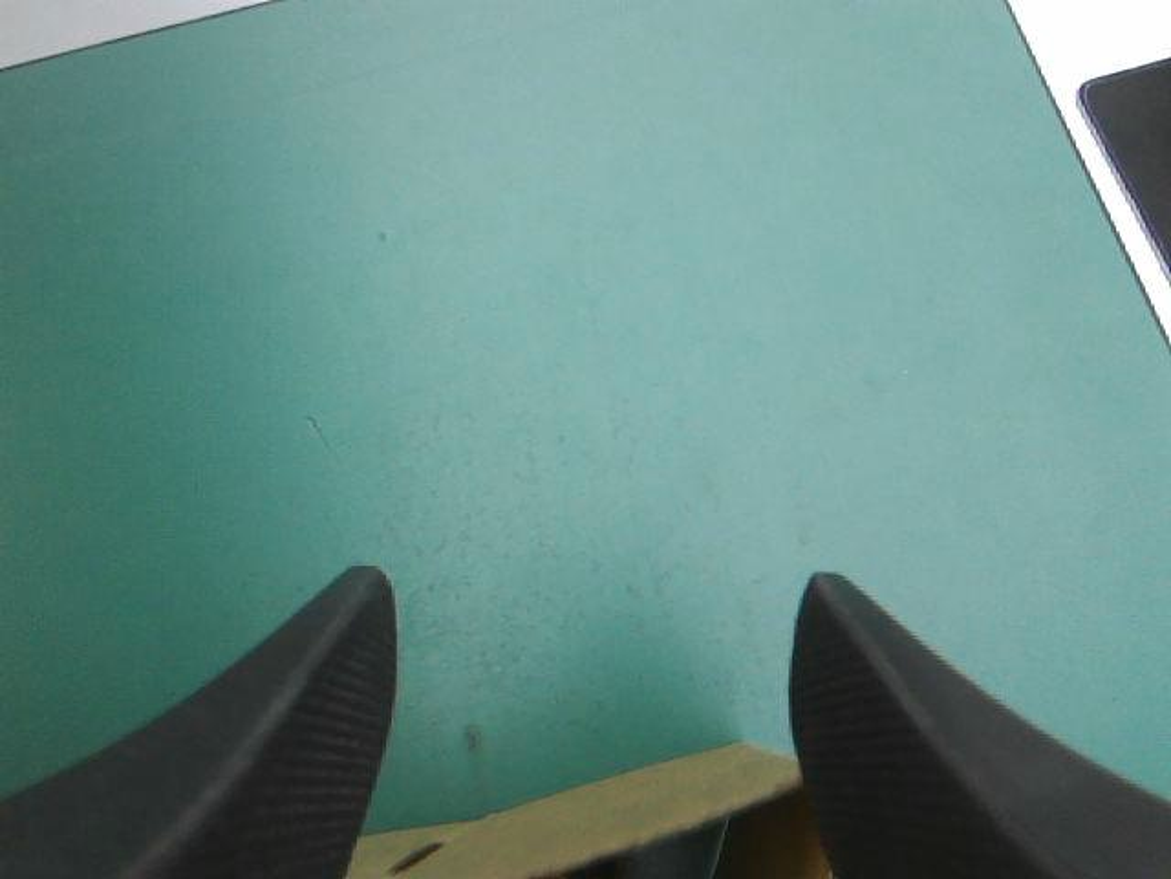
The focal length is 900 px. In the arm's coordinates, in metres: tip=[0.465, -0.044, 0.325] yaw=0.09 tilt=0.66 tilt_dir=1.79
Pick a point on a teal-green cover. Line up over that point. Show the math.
Teal-green cover: at (604, 319)
Where the gripper would land: (639, 657)
Offset right in the image ≈ -0.015 m
Offset up in the image ≈ 0.140 m
Image right, in the arm's axes = (cos(yaw), sin(yaw)) = (cos(0.09), sin(0.09)) = (0.996, 0.090)
Image up, in the arm's axes = (-sin(yaw), cos(yaw)) = (-0.090, 0.996)
Move = offset right × image right + offset up × image up = -0.015 × (0.996, 0.090) + 0.140 × (-0.090, 0.996) = (-0.028, 0.138) m
Target = tip + move = (0.465, -0.044) + (-0.028, 0.138) = (0.437, 0.094) m
Length of the move = √((-0.028)² + 0.138²) = 0.141 m
Lined up to begin with (within 0.02 m)? 0.141 ≥ 0.02, so no
